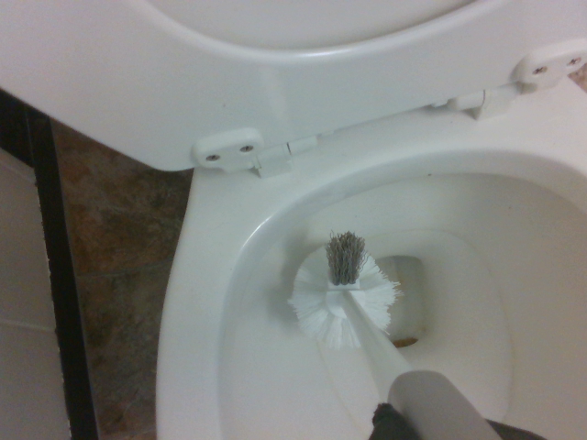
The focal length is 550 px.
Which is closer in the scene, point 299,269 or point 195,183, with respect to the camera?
point 195,183

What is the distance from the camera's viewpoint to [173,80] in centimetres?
25.4

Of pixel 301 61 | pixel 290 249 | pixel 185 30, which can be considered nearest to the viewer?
pixel 185 30

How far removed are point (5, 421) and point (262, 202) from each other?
1.145 ft

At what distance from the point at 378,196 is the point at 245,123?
0.182 metres

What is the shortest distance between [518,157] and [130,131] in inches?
9.25

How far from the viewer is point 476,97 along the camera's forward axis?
0.326 metres

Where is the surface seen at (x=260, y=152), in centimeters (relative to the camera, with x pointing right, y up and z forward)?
(-2.0, 3.5, 31.7)

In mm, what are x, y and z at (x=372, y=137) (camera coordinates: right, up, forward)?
(50, 49, 356)

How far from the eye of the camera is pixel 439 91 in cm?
30.9

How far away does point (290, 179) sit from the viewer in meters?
0.355

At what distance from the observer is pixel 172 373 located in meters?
0.323

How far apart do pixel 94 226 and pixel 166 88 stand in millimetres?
550

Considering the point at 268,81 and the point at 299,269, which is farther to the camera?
the point at 299,269

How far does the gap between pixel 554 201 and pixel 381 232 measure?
0.526 feet

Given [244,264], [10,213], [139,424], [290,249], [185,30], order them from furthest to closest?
1. [139,424]
2. [10,213]
3. [290,249]
4. [244,264]
5. [185,30]

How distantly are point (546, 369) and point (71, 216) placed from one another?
602 millimetres

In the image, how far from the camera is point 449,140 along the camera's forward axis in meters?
0.353

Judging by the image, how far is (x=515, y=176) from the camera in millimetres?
375

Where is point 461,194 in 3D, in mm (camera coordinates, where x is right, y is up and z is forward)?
(134, 15, 447)

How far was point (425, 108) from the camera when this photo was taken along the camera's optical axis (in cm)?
35.6

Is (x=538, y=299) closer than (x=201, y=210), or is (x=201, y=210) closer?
(x=201, y=210)

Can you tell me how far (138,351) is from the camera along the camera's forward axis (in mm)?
716
